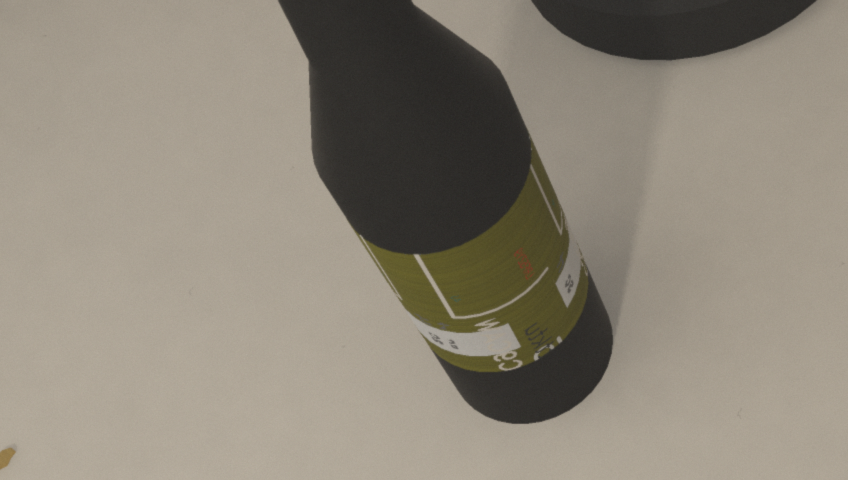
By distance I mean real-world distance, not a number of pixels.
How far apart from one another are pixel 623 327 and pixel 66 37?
0.31 meters

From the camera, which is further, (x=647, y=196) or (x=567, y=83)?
(x=567, y=83)

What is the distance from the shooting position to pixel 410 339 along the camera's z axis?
581 mm

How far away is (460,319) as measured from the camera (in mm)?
488

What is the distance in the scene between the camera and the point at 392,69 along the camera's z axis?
412mm

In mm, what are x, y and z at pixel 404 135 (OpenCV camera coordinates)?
(-5, -28, 423)

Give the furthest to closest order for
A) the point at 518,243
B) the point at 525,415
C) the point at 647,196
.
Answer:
the point at 647,196, the point at 525,415, the point at 518,243

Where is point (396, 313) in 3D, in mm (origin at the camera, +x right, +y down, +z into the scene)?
(-10, 27, 589)

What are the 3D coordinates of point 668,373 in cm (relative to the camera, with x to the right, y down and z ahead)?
(8.3, 4.6, 54.2)

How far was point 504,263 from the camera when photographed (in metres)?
0.47

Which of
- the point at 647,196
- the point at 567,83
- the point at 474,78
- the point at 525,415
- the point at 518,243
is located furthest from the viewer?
the point at 567,83

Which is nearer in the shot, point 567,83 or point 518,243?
point 518,243

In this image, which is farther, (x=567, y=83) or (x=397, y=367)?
(x=567, y=83)

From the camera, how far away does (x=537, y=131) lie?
614 millimetres

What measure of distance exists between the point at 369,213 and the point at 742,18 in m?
0.21

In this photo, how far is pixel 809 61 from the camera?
592 millimetres

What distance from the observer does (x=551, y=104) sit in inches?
24.35

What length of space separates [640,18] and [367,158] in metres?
0.20

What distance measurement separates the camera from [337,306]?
599 millimetres

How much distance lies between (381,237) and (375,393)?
13.2 cm

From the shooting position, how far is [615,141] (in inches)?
23.62

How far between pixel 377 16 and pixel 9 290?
31.1 cm
